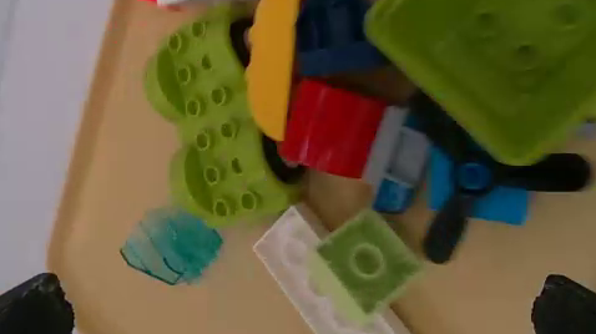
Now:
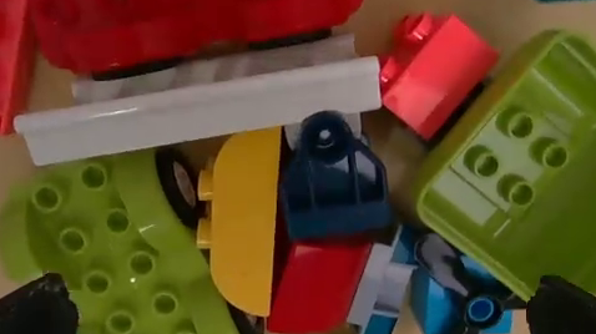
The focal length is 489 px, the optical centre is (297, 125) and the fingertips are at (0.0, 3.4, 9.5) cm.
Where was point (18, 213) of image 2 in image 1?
[159, 52]
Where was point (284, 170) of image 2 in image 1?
[300, 15]
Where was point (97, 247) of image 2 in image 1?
[196, 81]
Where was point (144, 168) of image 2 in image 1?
[224, 22]
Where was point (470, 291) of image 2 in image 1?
[461, 154]
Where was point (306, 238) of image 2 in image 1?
[312, 75]
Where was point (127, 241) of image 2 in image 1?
[212, 77]
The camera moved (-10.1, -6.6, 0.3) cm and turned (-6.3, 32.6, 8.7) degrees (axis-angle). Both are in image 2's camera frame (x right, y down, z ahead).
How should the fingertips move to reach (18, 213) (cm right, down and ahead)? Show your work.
Same point in image 1: (159, 52)
Lens distortion: small
With the camera's turn undone = (159, 52) rotated by (6.3, -32.6, -8.7) degrees = (-286, 8)
Disparity in x = -286 - 18 = -304 px
Pixels from centre = -286 - 297 = -583 px
Depth = (focal length * move right - pixels from centre * move ahead) / disparity = (489 * (-10.1) - (-583) * 0.3) / (-304) = (-4938.9 - (-174.9)) / (-304) = -4764 / (-304) = 15.7 cm
Right of the camera ~ -9.1 cm
Down from the camera ~ 2.9 cm
From the fingertips = (right, down, depth) - fingertips = (-9.1, 2.9, 15.7) - (0.0, 3.4, 9.5) = (-9.1, -0.5, 6.2) cm
Between the fingers? no
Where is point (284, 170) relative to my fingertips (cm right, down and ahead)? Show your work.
Same point in image 1: (300, 15)
Lens distortion: small
With the camera's turn undone = (300, 15) rotated by (6.3, -32.6, -8.7) degrees = (-44, -47)
Disparity in x = -44 - 284 = -328 px
Pixels from centre = -44 - 297 = -341 px
Depth = (focal length * move right - pixels from centre * move ahead) / disparity = (489 * (-10.1) - (-341) * 0.3) / (-328) = (-4938.9 - (-102.3)) / (-328) = -4836.6 / (-328) = 14.7 cm
Right of the camera = (x - centre x) * depth / focal length = (284 - 297) * 14.7 / 489 = -0.4 cm
Down from the camera = (y - centre y) * depth / focal length = (170 - 125) * 14.7 / 489 = 1.4 cm
From the fingertips = (right, down, depth) - fingertips = (-0.4, 1.4, 14.7) - (0.0, 3.4, 9.5) = (-0.4, -2.0, 5.2) cm
Between the fingers? no
